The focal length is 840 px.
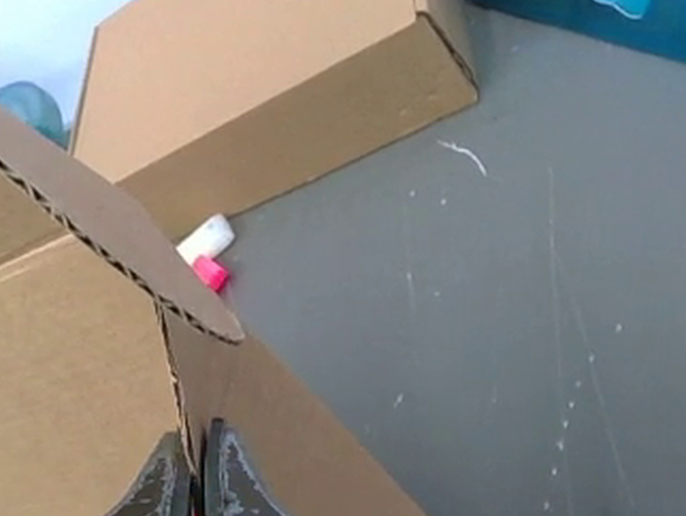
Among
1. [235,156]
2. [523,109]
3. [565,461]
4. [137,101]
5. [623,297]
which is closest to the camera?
[565,461]

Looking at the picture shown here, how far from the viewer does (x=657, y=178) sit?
1.233 feet

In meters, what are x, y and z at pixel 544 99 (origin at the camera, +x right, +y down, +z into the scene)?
(0.096, -0.076, 0.433)

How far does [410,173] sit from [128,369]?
28.7cm

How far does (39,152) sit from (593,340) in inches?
10.28

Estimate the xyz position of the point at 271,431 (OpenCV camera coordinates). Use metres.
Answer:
(-0.014, 0.034, 0.163)

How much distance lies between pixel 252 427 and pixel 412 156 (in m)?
0.323

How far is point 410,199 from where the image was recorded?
1.470 ft

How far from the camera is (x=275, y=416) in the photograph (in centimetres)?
16.7

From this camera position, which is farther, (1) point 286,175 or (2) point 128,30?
(2) point 128,30

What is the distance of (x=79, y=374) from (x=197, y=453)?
0.267ft

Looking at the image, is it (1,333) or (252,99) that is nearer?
(1,333)

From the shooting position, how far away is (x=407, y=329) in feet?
1.329

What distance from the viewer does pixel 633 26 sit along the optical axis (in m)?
0.406

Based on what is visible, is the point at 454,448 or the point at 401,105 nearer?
the point at 454,448

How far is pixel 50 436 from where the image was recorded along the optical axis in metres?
0.218

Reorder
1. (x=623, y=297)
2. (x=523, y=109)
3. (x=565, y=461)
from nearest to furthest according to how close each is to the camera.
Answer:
(x=565, y=461) < (x=623, y=297) < (x=523, y=109)

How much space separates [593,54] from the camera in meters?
0.431

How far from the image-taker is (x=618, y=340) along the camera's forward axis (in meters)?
0.346

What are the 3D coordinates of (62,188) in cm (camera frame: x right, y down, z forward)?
(-5.0, -1.3, 14.6)

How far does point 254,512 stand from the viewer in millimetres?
101

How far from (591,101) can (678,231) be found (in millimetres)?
88

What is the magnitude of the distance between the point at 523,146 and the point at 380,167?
82 mm
